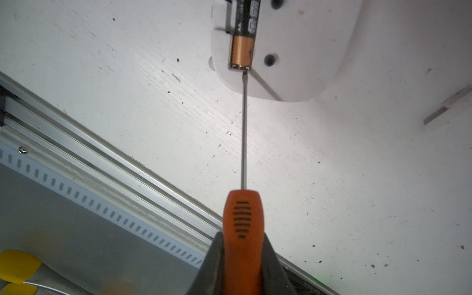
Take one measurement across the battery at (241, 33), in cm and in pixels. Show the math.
Real size: about 1.4 cm
Edge pixels: (234, 32), (255, 35)
Size in the image = sqrt((255 - 234)^2 + (35 - 32)^2) = 21 px
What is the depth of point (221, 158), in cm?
19.8
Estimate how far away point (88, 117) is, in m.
0.188
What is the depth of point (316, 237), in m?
0.248
